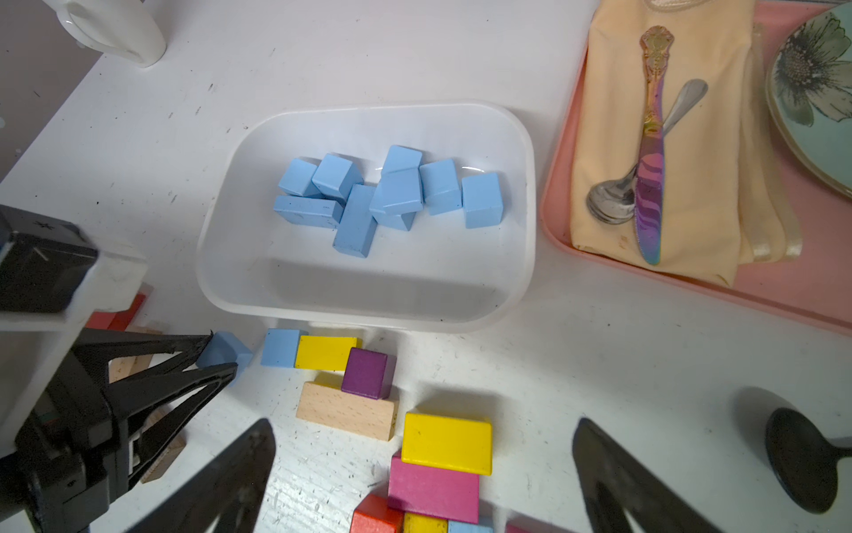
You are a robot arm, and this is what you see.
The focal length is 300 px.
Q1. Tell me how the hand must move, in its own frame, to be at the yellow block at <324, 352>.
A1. left by 81 millimeters, then down by 79 millimeters, then forward by 123 millimeters

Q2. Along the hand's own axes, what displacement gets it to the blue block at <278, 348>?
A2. left by 121 millimeters, then down by 80 millimeters, then forward by 128 millimeters

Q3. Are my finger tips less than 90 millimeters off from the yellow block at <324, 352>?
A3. no

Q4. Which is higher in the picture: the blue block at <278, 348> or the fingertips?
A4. the blue block at <278, 348>

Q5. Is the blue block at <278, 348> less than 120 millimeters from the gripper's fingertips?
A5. no

